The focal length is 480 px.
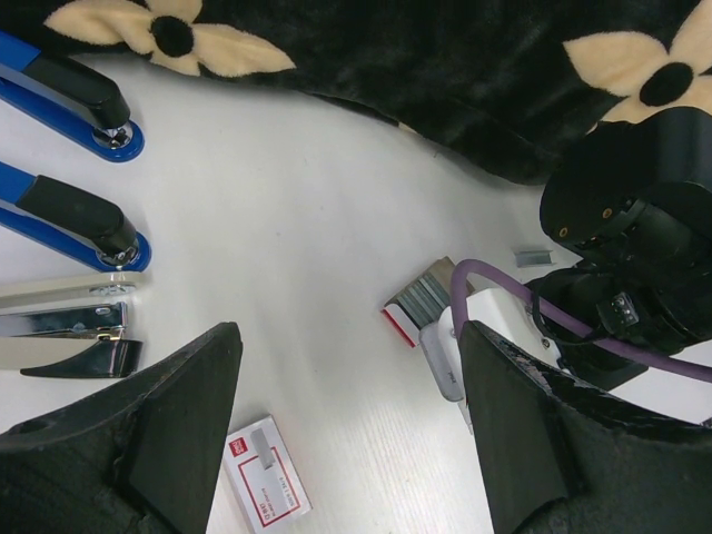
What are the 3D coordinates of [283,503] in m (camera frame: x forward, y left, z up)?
(0.312, 0.048, -0.155)

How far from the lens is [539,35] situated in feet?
1.094

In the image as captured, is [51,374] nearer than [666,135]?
No

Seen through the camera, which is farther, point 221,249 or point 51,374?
point 221,249

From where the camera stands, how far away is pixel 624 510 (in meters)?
0.061

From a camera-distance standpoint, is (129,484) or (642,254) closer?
(129,484)

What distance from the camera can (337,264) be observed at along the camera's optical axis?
386 millimetres

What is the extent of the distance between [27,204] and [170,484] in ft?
0.889

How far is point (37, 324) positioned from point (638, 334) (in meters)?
0.356

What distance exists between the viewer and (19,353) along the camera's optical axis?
11.80 inches

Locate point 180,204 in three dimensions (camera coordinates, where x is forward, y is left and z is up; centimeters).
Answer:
(36.8, 13.5, 4.8)

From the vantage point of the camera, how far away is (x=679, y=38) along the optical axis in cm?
32.7

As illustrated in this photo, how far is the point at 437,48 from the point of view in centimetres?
35.1

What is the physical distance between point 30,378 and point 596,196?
34.3 centimetres

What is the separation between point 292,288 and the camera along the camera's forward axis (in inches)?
14.58

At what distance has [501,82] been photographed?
36.8 cm

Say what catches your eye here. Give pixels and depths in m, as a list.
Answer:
- unfolded cream stapler [10,328]: 0.305 m

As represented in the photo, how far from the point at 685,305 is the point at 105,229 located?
312 millimetres
